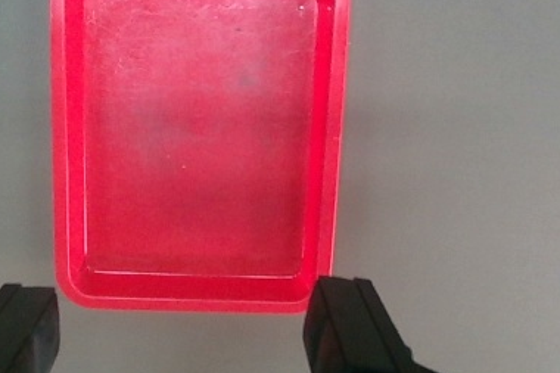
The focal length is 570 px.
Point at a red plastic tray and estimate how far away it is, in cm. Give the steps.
Pixel: (198, 68)
Endpoints: (53, 129), (339, 139)
Size in pixels = √((339 - 53)² + (139 - 129)²) = 286 px
True size ≈ 26.3 cm
Distance = focal length × true size / size in pixels = 570 × 26.3 / 286 = 52.4 cm
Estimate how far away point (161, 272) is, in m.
0.57
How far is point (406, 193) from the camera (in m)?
0.56
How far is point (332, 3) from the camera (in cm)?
50.8
